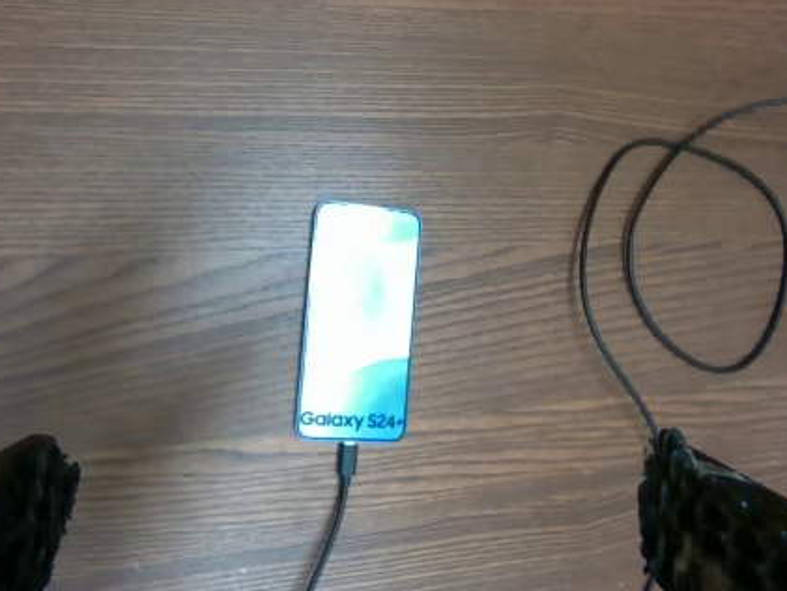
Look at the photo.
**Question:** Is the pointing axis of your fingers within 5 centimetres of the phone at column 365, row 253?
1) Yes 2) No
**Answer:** 2) No

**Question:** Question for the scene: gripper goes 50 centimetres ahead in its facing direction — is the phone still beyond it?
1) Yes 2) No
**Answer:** 2) No

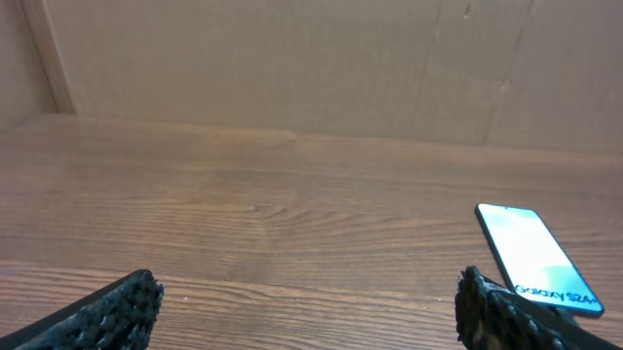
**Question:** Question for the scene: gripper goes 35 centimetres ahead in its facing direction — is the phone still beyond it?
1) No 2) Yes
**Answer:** 1) No

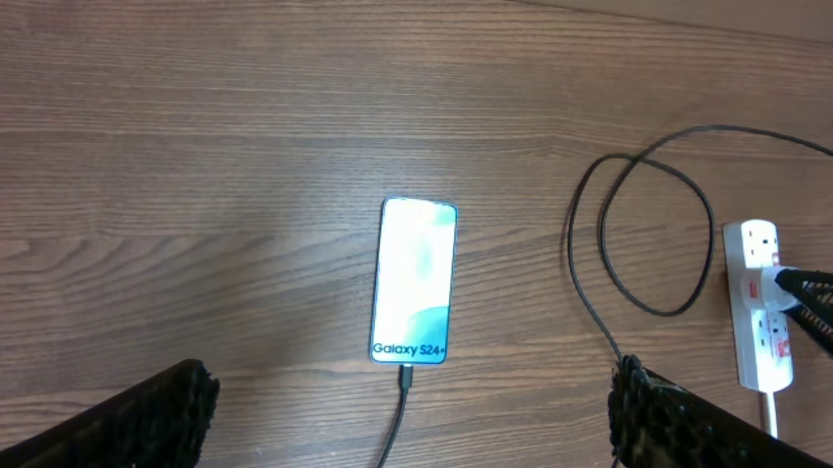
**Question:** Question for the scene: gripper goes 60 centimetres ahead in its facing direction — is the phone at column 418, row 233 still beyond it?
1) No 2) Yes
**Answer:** 1) No

